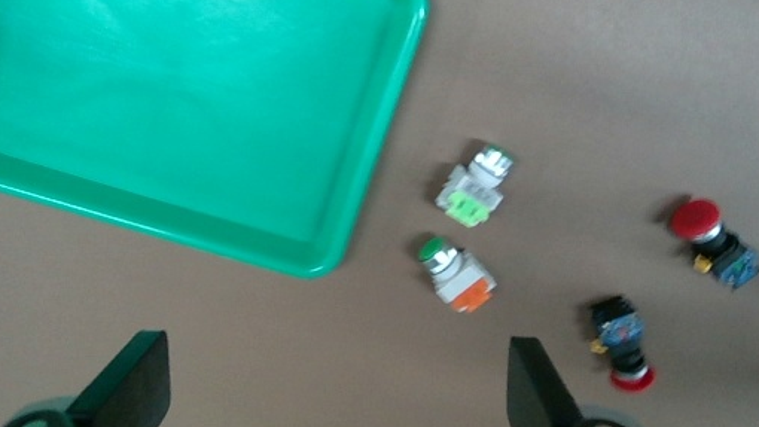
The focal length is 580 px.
In the wrist camera image, what side-to-side and up-down translation aligns the tool tip with the green tray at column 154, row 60? (Unit: cm)
left by 15.8 centimetres and up by 10.8 centimetres
How far must I push the gripper forward so the fingertips line up with the green tray? (Unit: cm)
around 28.2 centimetres
